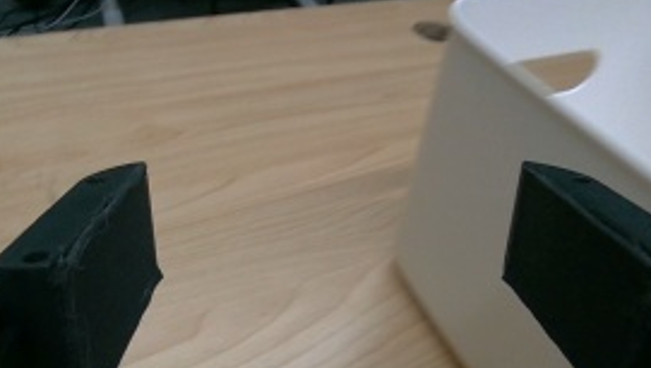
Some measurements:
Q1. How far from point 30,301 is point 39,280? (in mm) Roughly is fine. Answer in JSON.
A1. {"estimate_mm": 4}

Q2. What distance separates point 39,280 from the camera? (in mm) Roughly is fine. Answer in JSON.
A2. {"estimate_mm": 65}

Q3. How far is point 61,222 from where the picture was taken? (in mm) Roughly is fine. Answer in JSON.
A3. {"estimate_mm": 75}

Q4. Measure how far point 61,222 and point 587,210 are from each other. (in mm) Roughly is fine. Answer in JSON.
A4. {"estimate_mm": 82}

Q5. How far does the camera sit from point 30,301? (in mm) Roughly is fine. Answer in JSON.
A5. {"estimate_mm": 65}

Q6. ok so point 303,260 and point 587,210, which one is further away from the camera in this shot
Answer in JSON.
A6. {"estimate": "point 303,260"}

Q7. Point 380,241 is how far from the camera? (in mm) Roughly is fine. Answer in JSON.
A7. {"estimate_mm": 324}

